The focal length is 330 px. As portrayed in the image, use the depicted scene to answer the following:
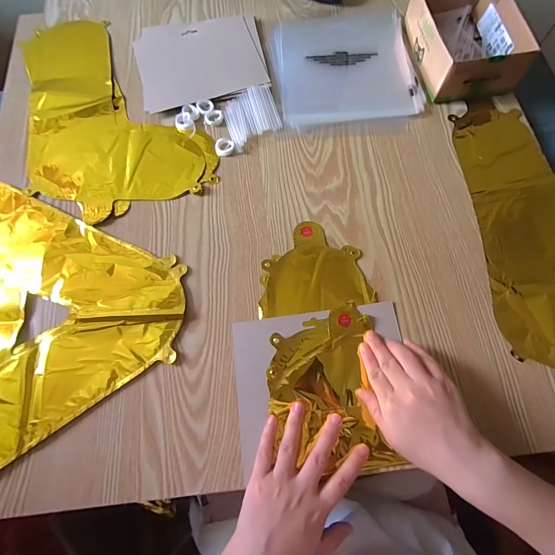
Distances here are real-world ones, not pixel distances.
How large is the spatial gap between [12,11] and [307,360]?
1.031 m

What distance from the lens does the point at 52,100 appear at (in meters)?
0.521

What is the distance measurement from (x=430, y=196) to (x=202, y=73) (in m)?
0.405

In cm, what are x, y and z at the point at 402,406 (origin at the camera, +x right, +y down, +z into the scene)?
(11.8, 12.0, 31.7)

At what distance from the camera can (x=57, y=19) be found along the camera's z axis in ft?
1.912

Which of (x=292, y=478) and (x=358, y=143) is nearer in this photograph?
(x=292, y=478)

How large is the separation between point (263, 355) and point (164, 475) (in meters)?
0.154

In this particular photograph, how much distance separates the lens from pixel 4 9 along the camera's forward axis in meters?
0.734

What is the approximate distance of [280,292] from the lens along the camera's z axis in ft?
1.332

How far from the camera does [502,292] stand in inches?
15.43

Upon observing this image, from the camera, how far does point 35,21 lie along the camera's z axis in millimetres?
582

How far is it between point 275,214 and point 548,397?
376 mm

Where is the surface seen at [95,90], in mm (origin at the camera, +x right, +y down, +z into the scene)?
(-296, -308, 525)

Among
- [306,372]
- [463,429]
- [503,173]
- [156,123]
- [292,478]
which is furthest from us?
[156,123]

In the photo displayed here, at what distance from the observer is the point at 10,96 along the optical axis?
53.7 centimetres

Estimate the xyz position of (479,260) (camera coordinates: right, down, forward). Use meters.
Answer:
(0.255, -0.023, 0.409)

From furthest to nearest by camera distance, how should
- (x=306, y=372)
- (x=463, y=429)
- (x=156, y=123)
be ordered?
(x=156, y=123) > (x=306, y=372) > (x=463, y=429)

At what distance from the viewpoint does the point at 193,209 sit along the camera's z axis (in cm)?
45.2

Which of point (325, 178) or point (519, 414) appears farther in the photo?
point (325, 178)

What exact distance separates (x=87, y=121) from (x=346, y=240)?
17.28 inches

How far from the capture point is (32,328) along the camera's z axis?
0.412m

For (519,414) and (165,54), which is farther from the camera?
(165,54)

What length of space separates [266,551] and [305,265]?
280 millimetres
